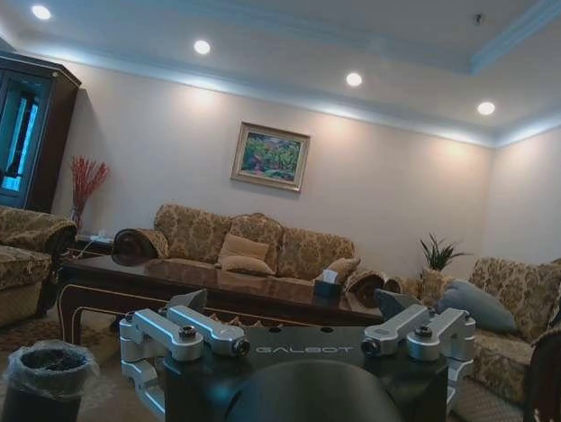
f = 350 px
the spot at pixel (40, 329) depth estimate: 209.6cm
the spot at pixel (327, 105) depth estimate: 412.7cm
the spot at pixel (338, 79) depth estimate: 375.8cm
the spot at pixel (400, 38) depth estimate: 305.9cm
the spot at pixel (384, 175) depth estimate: 412.8cm
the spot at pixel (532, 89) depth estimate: 331.1cm
